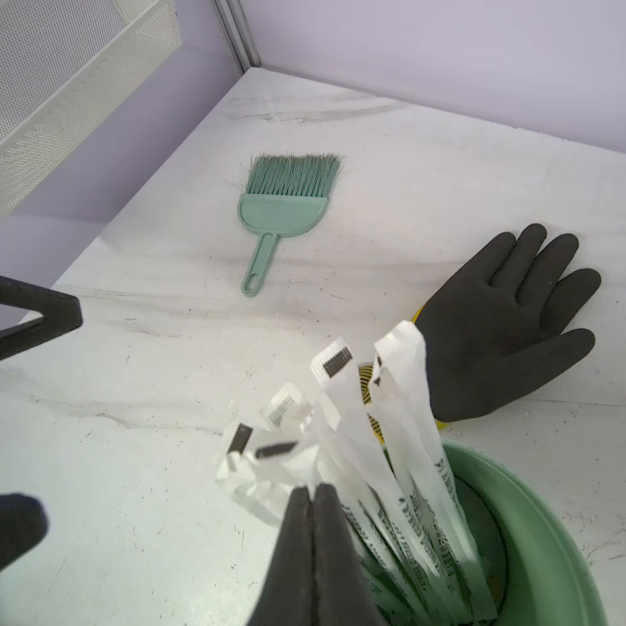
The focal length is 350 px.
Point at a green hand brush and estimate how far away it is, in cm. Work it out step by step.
Pixel: (283, 203)
Endpoints: (250, 296), (300, 156)
Apparent size = √((300 − 250)² + (296 − 156)²) = 149 px
Physical size ≈ 18.9 cm
Depth = focal length × physical size / apparent size = 350 × 18.9 / 149 = 44.4 cm
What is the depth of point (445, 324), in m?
0.308
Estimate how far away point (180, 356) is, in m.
0.390
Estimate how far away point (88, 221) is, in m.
0.522
